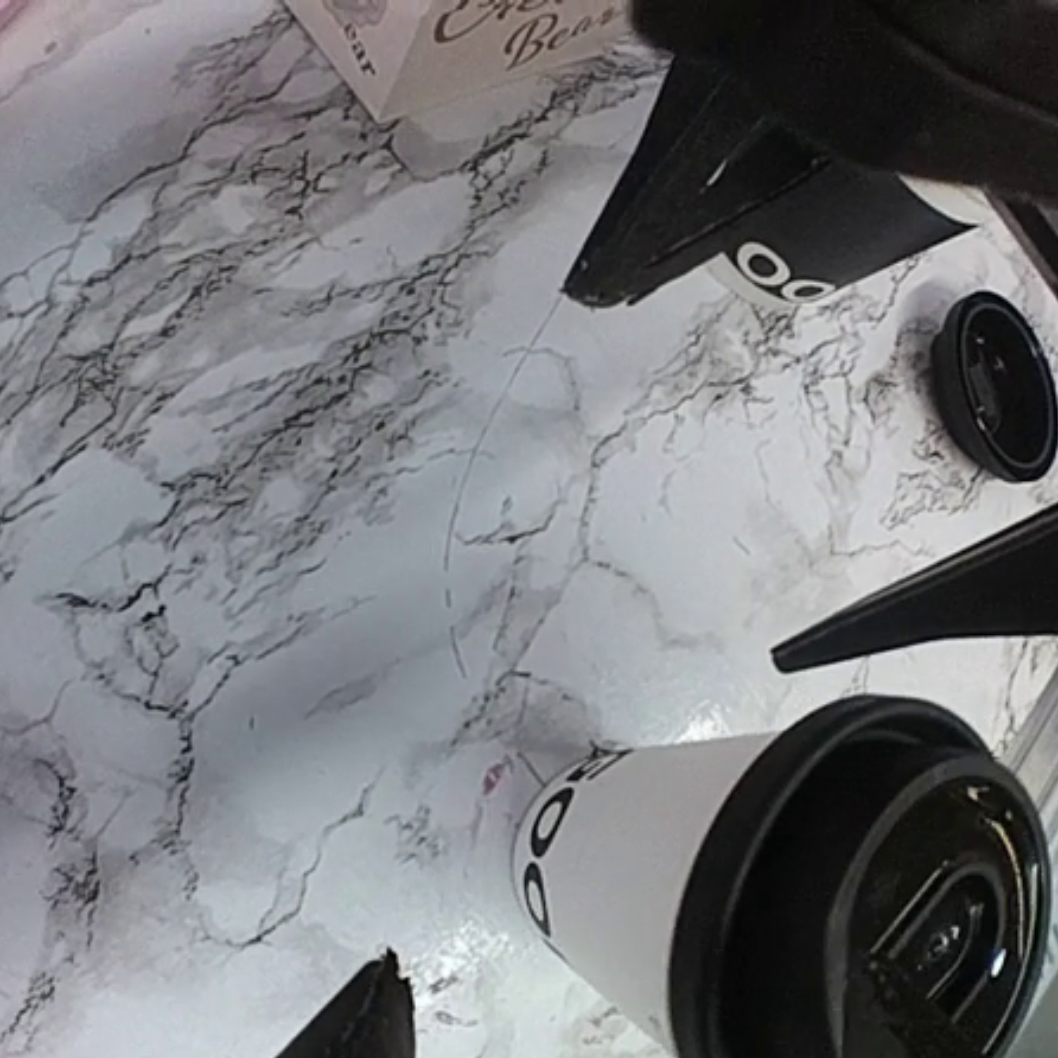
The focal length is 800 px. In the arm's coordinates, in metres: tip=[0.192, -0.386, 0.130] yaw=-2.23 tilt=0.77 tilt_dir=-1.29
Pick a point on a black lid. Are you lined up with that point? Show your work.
Black lid: pixel (992, 378)
Going straight down, the gripper lands at: (401, 859)
Offset right in the image ≈ 0.269 m
Offset up in the image ≈ 0.192 m
Image right, in the arm's axes = (cos(yaw), sin(yaw)) = (cos(-2.23), sin(-2.23)) = (-0.612, -0.790)
Image up, in the arm's axes = (-sin(yaw), cos(yaw)) = (0.790, -0.612)
Move = offset right × image right + offset up × image up = 0.269 × (-0.612, -0.790) + 0.192 × (0.790, -0.612) = (-0.013, -0.330) m
New position = tip + move = (0.192, -0.386) + (-0.013, -0.330) = (0.179, -0.716) m
Length of the move = √((-0.013)² + (-0.330)²) = 0.330 m
Lined up (within 0.02 m)? 0.330 ≥ 0.02, so no
